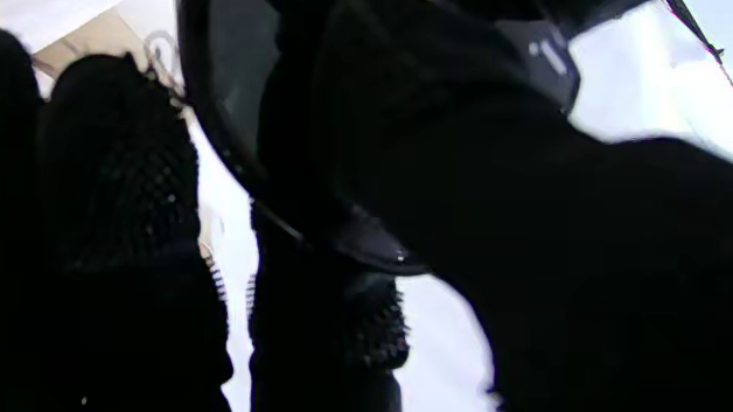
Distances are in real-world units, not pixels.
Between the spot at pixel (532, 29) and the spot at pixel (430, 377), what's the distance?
Approximately 48.7 centimeters.
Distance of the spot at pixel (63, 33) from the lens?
Roughly 42.8 centimeters from the viewpoint.
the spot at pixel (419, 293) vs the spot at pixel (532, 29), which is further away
I'd go with the spot at pixel (419, 293).
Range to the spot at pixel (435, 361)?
About 59.7 centimeters.
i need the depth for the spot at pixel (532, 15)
Looks like 13.8 centimeters.
